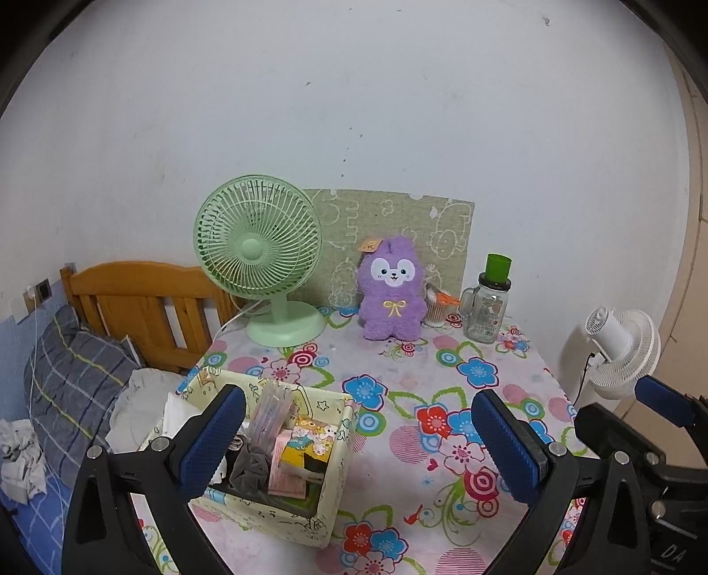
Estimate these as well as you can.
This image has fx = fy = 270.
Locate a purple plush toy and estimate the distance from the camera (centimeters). (392, 290), 50 centimetres
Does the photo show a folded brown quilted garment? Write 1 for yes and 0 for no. 0
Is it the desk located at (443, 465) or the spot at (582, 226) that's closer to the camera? desk located at (443, 465)
